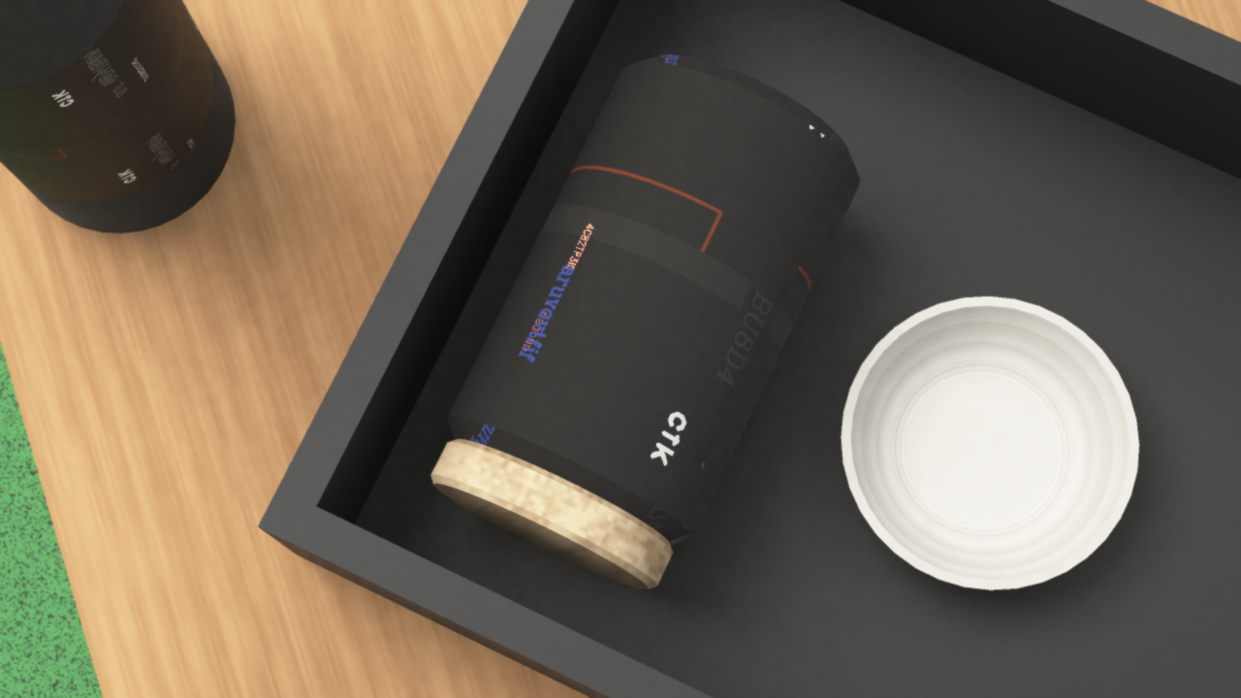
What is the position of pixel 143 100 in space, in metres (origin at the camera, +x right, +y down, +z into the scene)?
(-0.140, -0.073, 0.645)

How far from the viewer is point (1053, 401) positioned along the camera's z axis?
0.716 metres

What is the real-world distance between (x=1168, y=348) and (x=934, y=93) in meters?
0.115

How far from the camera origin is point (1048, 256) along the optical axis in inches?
28.78

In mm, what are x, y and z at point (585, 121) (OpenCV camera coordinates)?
(-12, -76, 742)

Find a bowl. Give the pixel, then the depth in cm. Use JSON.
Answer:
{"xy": [990, 443], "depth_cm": 71.5}

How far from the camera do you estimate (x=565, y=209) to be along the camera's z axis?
2.197 feet

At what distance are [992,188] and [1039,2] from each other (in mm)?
79

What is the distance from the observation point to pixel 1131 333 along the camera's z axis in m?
0.726

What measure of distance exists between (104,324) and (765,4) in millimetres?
247

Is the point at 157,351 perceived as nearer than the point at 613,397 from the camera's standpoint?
No

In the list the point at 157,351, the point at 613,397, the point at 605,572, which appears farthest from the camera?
the point at 157,351

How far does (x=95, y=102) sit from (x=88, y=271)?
0.126 metres

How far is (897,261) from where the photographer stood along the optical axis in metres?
0.731

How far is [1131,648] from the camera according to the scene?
0.705 metres

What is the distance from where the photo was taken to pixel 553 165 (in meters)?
0.739

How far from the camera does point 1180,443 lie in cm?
71.8

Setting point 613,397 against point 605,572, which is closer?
point 613,397
